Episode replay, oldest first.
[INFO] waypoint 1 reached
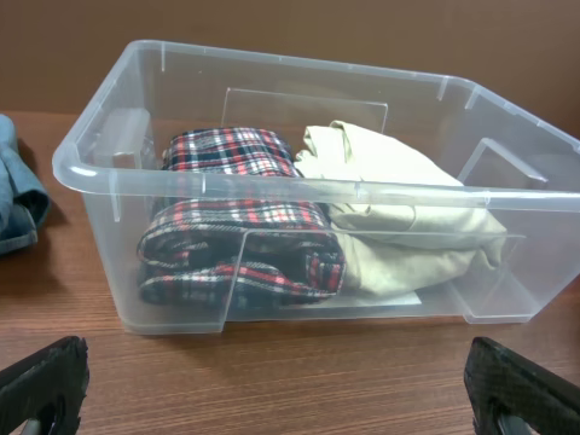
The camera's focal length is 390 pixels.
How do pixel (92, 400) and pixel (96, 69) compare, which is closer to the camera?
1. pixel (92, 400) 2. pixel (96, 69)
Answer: 1
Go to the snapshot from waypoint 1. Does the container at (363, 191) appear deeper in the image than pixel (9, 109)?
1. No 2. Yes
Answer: 1
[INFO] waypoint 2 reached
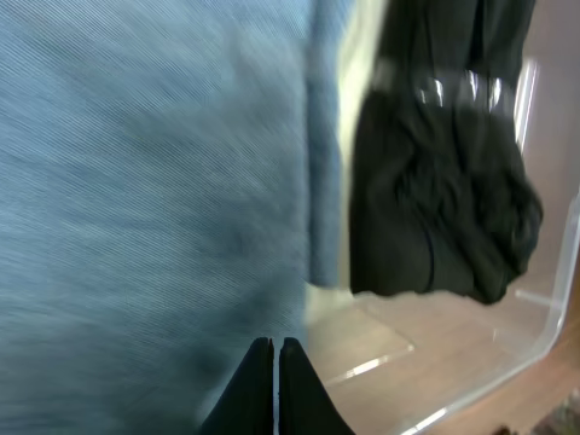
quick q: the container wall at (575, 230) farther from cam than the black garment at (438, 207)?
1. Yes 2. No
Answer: 1
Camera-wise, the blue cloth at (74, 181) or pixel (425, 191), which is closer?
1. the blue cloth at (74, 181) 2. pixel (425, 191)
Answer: 1
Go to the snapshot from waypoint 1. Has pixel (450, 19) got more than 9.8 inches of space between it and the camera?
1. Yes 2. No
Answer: 1
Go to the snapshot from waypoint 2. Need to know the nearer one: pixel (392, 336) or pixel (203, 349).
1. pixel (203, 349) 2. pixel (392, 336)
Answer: 1
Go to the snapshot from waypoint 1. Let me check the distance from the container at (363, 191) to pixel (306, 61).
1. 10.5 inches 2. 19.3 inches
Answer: 1
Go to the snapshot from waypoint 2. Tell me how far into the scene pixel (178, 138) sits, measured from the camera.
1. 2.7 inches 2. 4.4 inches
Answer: 2
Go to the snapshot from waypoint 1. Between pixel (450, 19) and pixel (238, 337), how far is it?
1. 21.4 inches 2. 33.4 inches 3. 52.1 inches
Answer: 1
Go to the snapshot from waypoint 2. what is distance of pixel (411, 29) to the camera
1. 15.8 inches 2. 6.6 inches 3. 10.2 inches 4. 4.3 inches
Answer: 2
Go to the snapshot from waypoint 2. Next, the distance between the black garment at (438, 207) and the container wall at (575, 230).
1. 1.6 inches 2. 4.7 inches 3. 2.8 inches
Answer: 2
